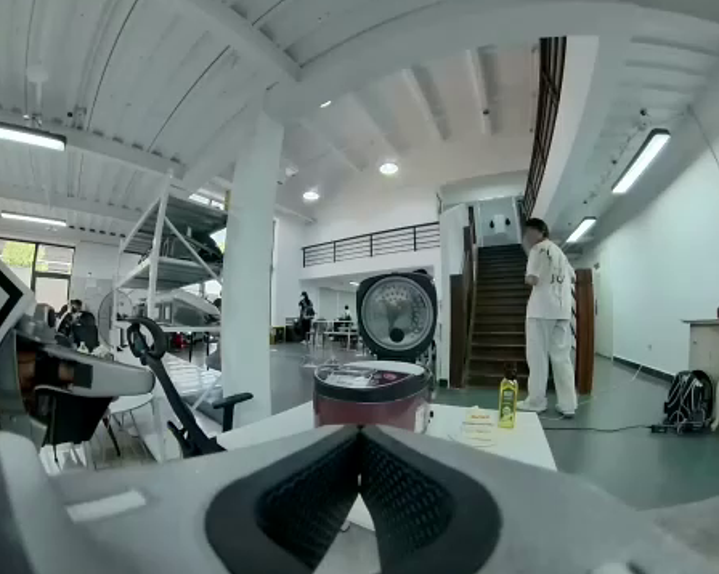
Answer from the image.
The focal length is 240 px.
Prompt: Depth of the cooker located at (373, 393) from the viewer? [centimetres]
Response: 40.2 cm

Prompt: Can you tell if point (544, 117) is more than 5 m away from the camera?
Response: no

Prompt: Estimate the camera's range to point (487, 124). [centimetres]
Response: 493.9 cm

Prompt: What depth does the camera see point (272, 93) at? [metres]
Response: 1.579 m

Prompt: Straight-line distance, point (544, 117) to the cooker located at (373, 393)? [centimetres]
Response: 403.2 cm

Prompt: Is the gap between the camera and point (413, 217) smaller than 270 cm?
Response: no

